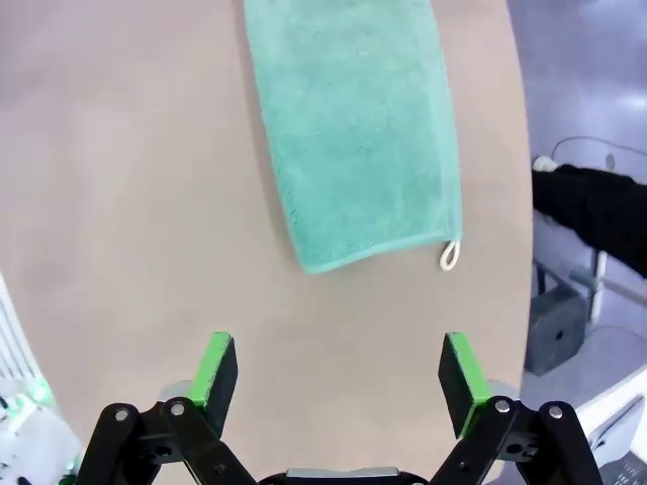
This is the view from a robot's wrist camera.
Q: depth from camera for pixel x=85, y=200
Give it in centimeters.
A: Roughly 29.1 cm from the viewpoint.
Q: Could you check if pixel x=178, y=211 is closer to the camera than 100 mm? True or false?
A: False.
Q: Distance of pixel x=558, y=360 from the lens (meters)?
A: It's about 1.059 m away.
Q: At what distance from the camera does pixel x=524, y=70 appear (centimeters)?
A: It's about 121.2 cm away.
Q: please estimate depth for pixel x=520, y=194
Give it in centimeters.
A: The camera is 35.7 cm from pixel x=520, y=194.
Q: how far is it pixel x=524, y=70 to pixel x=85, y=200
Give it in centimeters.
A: Just about 155.1 cm.
